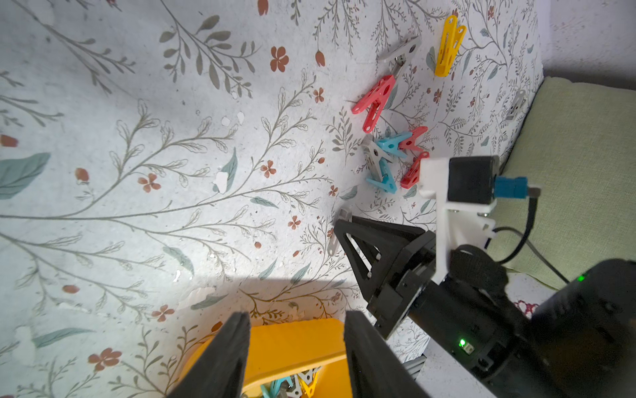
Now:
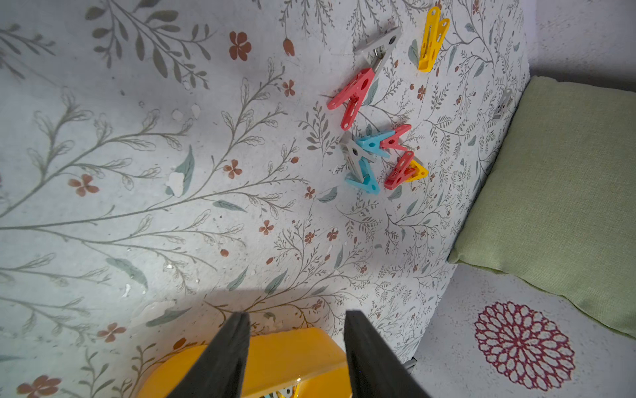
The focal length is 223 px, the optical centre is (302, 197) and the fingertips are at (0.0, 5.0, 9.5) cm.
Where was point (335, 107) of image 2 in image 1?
[359, 112]
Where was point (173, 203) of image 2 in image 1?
[218, 199]
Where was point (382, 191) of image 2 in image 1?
[398, 190]
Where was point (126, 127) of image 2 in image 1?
[184, 132]
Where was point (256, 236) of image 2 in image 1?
[285, 231]
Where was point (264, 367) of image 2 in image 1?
[287, 351]
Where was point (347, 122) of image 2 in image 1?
[369, 126]
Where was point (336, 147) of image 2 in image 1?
[357, 149]
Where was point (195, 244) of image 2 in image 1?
[234, 236]
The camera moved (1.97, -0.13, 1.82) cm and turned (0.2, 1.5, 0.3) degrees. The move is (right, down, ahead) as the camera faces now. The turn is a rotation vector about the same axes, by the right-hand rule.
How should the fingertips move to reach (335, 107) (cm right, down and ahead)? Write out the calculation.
In image 1: (359, 112)
Lens distortion: small
Corrected for the turn = (359, 112) rotated by (-0.2, -1.5, -0.3) degrees = (352, 113)
Parallax in x = 352 - 335 = 17 px
Pixels from centre = 352 - 302 = 50 px
Depth = (focal length × move right - pixels from centre × move ahead) / parallax = (223 × 1.97 - 50 × 1.82) / 17 = (439.31 - 91) / 17 = 348.31 / 17 = 20.5 cm
Right of the camera ≈ 3.0 cm
Down from the camera ≈ -7.8 cm
Offset = (right, down, depth) - fingertips = (3.0, -7.8, 20.5) - (0.0, 5.0, 9.5) = (3.0, -12.8, 11.0) cm
Would the fingertips close on that exact spot? no
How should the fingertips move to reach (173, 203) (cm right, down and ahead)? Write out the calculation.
In image 1: (218, 199)
Lens distortion: small
Corrected for the turn = (218, 199) rotated by (-0.2, -1.5, -0.3) degrees = (211, 200)
Parallax in x = 211 - 173 = 38 px
Pixels from centre = 211 - 302 = -91 px
Depth = (focal length × move right - pixels from centre × move ahead) / parallax = (223 × 1.97 - (-91) × 1.82) / 38 = (439.31 - (-165.62)) / 38 = 604.93 / 38 = 15.9 cm
Right of the camera = (x - centre x) × depth / focal length = (173 - 302) × 15.9 / 223 = -9.2 cm
Down from the camera = (y - centre y) × depth / focal length = (203 - 197) × 15.9 / 223 = 0.4 cm
Offset = (right, down, depth) - fingertips = (-9.2, 0.4, 15.9) - (0.0, 5.0, 9.5) = (-9.2, -4.6, 6.4) cm
Would the fingertips close on that exact spot? no
